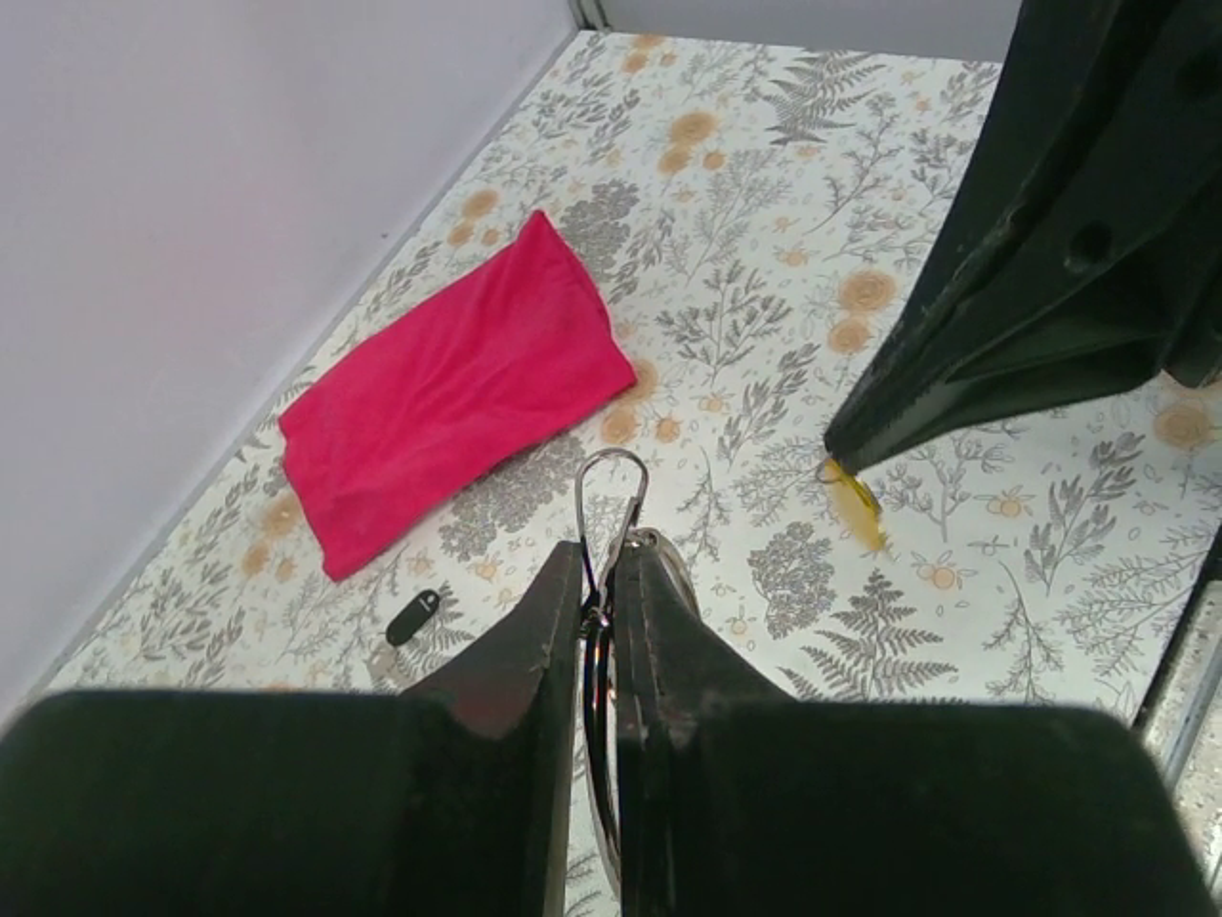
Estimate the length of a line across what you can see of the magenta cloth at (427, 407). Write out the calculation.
Physical span ≈ 29.5 cm
Edges: (301, 496), (596, 289)
Apparent span = √((596 - 301)² + (496 - 289)²) = 360 px
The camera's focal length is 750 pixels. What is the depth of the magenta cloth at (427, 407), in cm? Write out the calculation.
Distance = focal length × physical span / apparent span = 750 × 29.5 / 360 = 61.5 cm
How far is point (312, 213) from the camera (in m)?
0.706
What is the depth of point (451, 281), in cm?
70.2
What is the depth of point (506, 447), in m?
0.563
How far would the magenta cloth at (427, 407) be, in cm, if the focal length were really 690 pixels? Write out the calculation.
Distance = focal length × physical span / apparent span = 690 × 29.5 / 360 = 56.5 cm
